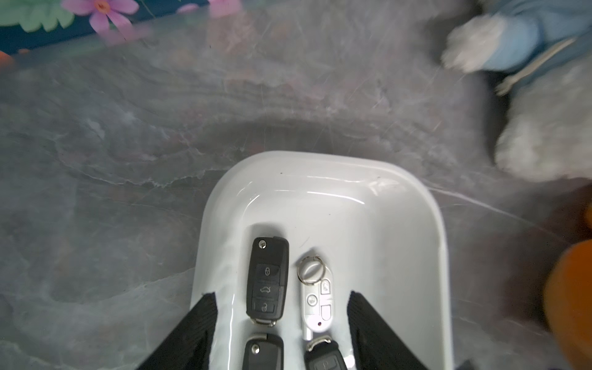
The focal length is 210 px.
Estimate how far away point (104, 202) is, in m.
0.189
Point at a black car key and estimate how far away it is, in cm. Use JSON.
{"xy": [270, 252], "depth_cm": 17.1}
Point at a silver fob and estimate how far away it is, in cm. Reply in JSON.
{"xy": [315, 276], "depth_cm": 17.9}
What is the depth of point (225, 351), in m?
0.176
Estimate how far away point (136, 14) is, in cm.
21.7
